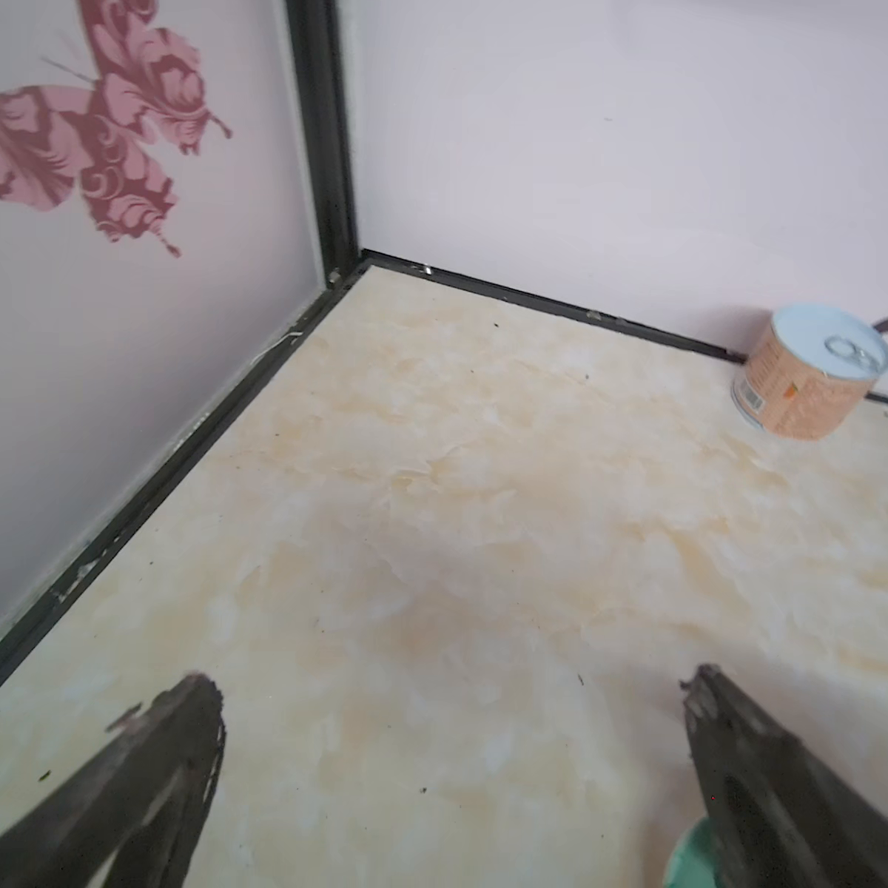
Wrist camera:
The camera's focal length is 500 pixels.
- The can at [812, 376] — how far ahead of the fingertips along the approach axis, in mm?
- Approximately 241 mm.
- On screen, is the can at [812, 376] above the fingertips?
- Yes.
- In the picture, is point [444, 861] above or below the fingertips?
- In the picture, point [444, 861] is below the fingertips.
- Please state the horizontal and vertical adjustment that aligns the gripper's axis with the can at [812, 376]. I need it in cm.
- You'd move 24.6 cm right and 3.3 cm down.
